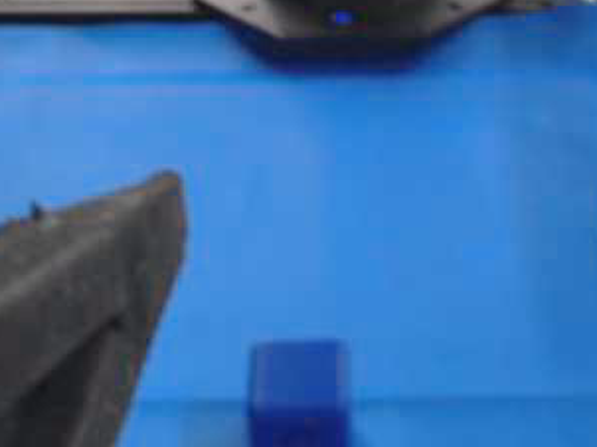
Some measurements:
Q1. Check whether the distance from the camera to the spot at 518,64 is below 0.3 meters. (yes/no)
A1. No

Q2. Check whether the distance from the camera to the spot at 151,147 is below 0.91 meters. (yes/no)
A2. Yes

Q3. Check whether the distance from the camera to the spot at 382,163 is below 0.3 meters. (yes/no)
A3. No

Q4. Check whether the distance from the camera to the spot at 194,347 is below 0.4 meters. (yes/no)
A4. No

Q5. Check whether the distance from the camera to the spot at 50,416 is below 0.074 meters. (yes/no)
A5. No

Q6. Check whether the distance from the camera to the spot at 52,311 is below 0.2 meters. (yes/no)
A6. Yes

